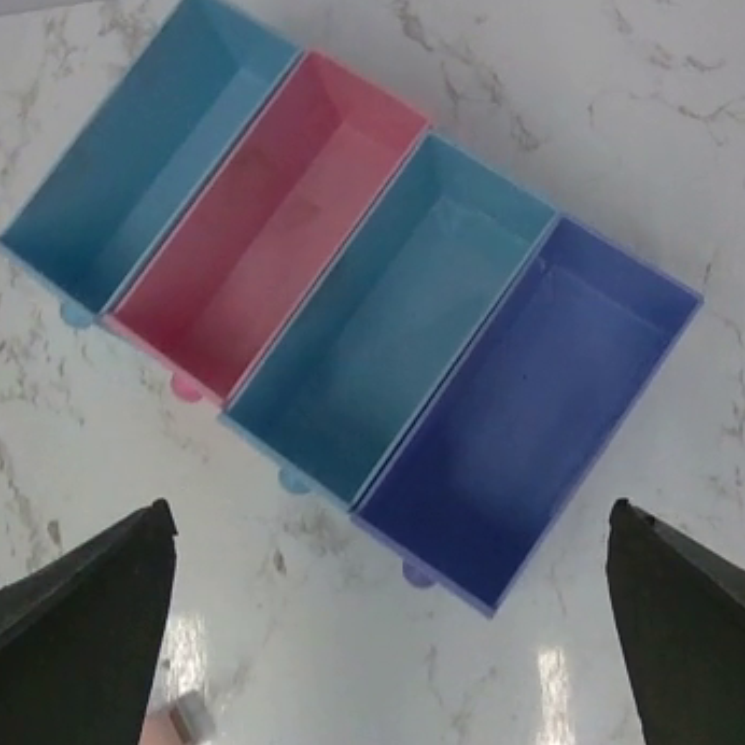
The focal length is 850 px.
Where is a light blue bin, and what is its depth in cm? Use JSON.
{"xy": [171, 123], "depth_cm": 46.4}
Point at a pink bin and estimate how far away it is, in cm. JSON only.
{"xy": [270, 220], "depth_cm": 46.8}
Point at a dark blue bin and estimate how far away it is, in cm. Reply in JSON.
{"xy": [571, 345], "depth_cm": 43.7}
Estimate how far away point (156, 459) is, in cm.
46.0
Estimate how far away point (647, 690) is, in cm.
12.5
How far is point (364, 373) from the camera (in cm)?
44.9
